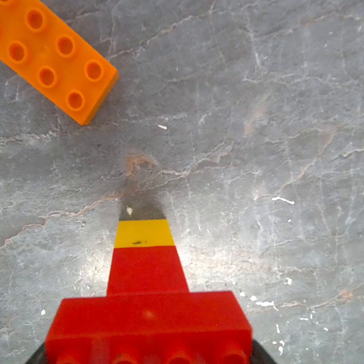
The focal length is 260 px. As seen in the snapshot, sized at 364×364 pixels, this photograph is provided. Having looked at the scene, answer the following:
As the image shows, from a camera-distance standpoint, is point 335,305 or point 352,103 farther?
point 335,305

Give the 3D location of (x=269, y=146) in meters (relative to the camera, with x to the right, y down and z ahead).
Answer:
(0.053, -0.020, 0.171)

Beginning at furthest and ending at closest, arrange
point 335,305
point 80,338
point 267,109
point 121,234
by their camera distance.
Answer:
point 335,305 > point 267,109 > point 121,234 > point 80,338

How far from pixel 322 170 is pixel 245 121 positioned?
0.199 feet

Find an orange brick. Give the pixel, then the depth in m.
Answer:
(42,45), 0.121 m

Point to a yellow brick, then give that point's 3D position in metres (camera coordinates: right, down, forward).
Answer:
(144, 234), at (-0.022, 0.029, 0.147)

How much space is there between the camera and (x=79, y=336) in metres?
0.075

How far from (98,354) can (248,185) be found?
129 millimetres

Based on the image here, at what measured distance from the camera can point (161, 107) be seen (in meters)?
0.155

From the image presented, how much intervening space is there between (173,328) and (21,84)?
0.462 ft

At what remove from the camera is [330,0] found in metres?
0.160

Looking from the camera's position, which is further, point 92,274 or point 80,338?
point 92,274

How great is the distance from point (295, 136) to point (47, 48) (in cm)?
14.6

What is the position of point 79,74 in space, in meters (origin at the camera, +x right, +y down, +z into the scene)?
(-0.051, -0.049, 0.127)

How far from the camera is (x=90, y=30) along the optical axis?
0.462 feet

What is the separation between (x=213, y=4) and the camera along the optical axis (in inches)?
5.88

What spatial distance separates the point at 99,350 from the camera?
75mm

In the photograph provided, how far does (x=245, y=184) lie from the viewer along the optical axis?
0.174 m

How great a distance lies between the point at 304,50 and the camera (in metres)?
0.163
